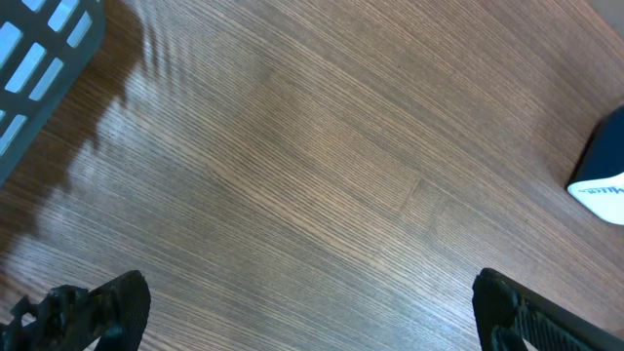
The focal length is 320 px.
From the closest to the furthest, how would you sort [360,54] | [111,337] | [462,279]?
1. [111,337]
2. [360,54]
3. [462,279]

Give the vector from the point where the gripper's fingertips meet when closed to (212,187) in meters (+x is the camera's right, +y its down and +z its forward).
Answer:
(-0.078, -0.025, 0.152)

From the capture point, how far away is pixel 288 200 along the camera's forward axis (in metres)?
0.263

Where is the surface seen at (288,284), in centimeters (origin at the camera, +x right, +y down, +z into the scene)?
(-2.0, 8.9, 26.2)

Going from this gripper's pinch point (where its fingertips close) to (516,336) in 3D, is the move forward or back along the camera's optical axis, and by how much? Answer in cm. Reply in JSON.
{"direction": "back", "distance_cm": 2.0}

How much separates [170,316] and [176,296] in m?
0.015

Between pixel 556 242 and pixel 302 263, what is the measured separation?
28.0 centimetres

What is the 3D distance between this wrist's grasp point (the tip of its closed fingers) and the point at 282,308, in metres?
0.183

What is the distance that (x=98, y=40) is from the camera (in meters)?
0.221

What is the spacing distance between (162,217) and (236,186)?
59 mm

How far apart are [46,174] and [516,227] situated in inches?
16.27

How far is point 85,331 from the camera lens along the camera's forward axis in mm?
68

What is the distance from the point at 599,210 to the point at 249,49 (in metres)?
0.396

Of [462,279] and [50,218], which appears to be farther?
[462,279]

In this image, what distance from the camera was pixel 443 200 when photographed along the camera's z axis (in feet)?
0.989

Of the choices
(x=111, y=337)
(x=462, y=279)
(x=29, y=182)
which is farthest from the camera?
(x=462, y=279)

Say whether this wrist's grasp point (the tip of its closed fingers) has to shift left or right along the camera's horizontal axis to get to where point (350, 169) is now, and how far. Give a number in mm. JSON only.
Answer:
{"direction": "right", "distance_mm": 34}

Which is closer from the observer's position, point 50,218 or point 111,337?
point 111,337

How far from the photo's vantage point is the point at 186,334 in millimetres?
241

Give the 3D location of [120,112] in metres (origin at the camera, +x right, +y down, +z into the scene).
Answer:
(-0.142, -0.047, 0.231)

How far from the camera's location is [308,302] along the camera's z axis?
266 millimetres

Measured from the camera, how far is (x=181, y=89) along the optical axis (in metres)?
0.242

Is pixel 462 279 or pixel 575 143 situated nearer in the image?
pixel 462 279

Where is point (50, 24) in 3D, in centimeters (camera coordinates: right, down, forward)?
(-12.9, -7.5, 15.5)

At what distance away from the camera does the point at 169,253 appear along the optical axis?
239 mm

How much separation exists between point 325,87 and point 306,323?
20.1 cm

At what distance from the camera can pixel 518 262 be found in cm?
32.4
